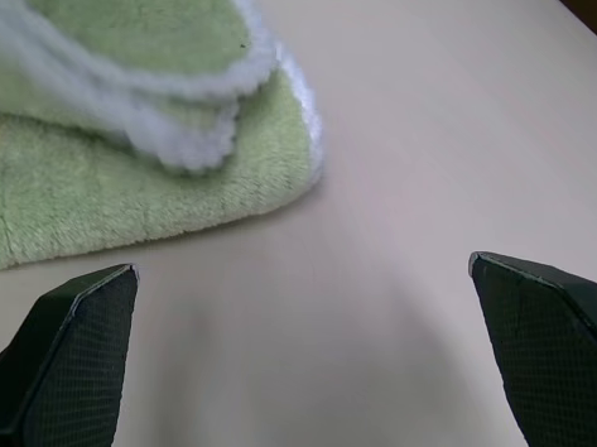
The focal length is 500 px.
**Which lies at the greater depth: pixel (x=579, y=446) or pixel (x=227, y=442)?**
Pixel (x=227, y=442), I'd say.

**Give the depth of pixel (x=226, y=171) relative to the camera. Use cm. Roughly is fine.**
Depth: 16 cm.

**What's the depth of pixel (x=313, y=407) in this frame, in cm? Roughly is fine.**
Pixel (x=313, y=407) sits about 15 cm away.

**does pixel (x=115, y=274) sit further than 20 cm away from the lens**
No

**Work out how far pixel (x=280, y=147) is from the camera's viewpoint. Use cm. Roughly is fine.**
Close to 18 cm.

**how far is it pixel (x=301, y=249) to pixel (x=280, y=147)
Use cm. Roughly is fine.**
roughly 4 cm

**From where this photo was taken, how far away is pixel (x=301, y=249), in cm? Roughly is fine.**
The depth is 18 cm.

